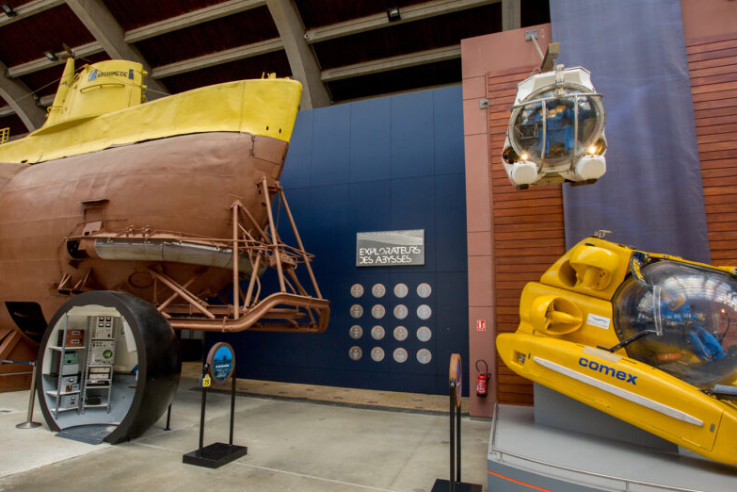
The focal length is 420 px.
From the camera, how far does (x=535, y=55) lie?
7.47 meters

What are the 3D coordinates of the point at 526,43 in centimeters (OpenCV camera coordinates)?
(268, -345, 756)

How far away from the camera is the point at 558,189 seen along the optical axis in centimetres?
698

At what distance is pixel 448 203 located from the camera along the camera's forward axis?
9.56 m

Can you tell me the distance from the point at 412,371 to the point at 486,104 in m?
5.58

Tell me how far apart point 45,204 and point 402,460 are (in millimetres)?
7639

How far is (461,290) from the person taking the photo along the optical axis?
9.10 m

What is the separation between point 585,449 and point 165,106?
867 centimetres

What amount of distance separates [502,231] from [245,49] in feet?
45.4

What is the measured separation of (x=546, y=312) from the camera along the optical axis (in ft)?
15.9

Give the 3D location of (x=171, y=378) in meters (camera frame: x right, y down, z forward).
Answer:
(-2.40, 1.61, 4.86)

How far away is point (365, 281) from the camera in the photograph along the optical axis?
9.89 m

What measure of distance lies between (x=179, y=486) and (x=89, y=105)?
343 inches

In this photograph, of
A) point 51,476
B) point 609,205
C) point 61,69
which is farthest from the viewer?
point 61,69

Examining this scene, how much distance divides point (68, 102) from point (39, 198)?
3.16 meters

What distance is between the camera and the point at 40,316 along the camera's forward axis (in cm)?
795

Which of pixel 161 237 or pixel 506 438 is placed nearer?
pixel 506 438

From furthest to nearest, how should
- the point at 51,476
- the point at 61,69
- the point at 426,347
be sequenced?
the point at 61,69, the point at 426,347, the point at 51,476

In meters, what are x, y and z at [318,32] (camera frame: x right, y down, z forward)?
(-1.90, -7.84, 15.72)

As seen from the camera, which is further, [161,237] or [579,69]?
[161,237]

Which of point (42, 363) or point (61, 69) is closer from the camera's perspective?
point (42, 363)

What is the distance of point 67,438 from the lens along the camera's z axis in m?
5.02

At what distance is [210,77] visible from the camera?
17.9m
